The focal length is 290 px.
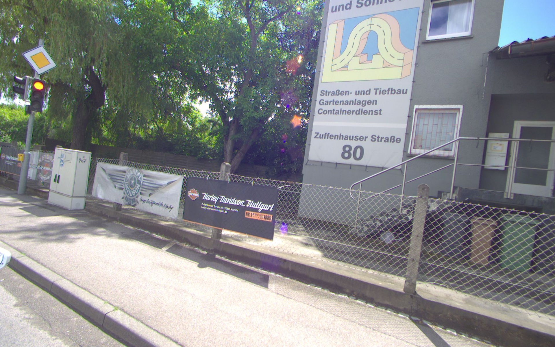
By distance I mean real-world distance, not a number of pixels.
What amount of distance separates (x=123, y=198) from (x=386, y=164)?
23.3ft

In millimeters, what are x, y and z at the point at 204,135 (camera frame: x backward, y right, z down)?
(-21503, -5579, -3329)

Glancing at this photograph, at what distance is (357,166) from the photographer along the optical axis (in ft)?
29.6

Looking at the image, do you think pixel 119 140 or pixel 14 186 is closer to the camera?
pixel 14 186

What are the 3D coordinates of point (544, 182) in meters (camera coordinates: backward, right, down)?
(-8.34, 7.78, 0.02)

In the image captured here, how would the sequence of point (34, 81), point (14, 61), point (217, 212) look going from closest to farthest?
point (217, 212), point (14, 61), point (34, 81)

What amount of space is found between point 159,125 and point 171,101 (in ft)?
9.02

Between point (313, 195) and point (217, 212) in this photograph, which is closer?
point (217, 212)

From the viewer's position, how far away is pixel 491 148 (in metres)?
7.66

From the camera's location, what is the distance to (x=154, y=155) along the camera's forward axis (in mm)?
19126

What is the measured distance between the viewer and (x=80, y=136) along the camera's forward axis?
18.7 metres

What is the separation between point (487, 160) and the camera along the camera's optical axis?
769 centimetres

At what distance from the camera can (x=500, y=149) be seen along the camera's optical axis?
7.57m

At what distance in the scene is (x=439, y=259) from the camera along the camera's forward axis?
5.89 metres

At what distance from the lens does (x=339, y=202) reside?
30.3ft

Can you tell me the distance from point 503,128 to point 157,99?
857 inches

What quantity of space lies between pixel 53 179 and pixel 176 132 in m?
14.6

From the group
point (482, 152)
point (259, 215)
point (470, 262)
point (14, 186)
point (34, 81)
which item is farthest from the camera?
point (34, 81)

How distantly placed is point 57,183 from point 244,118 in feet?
28.1

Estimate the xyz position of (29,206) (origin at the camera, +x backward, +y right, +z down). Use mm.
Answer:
(-6715, -5863, 567)

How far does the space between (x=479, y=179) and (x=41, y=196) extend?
39.2 ft

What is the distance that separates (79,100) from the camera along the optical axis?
56.9ft

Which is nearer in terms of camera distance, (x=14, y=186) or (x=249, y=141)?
(x=14, y=186)
